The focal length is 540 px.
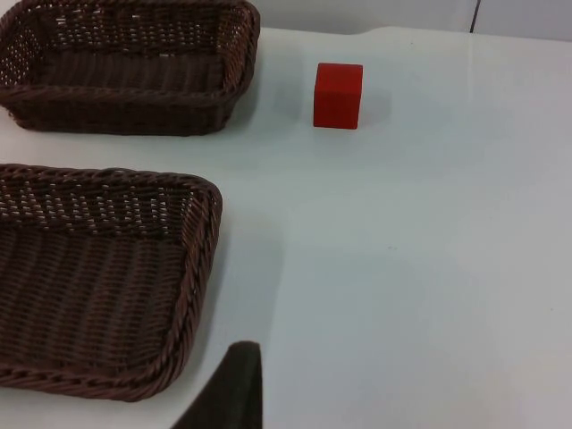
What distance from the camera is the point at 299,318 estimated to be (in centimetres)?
44.5

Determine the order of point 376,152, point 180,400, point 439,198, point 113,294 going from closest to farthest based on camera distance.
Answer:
point 180,400
point 113,294
point 439,198
point 376,152

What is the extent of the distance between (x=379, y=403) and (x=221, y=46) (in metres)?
0.459

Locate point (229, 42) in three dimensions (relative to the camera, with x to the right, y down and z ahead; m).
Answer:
(-0.066, -0.222, 0.649)

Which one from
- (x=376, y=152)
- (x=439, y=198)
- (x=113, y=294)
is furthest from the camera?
(x=376, y=152)

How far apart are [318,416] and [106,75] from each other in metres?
0.467

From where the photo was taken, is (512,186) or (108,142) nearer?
(512,186)

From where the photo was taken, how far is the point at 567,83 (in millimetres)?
641

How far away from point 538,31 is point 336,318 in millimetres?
502

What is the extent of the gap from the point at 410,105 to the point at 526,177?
153mm

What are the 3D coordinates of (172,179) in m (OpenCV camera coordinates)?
(-0.095, -0.043, 0.460)

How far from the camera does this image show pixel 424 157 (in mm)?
565

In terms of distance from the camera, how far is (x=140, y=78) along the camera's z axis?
2.100 ft

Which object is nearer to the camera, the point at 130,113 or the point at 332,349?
the point at 332,349

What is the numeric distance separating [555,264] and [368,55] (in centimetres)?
35.1

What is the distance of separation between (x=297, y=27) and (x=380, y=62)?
0.147m

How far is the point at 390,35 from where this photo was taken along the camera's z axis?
716mm

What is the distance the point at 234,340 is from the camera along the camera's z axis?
43.3 cm

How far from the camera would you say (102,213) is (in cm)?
48.1

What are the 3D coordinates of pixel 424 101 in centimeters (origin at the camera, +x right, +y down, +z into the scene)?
(16.0, -14.7, 62.6)

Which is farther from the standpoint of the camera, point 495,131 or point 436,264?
point 495,131

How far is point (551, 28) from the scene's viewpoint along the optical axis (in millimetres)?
695

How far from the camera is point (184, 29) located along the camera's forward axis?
65.6cm
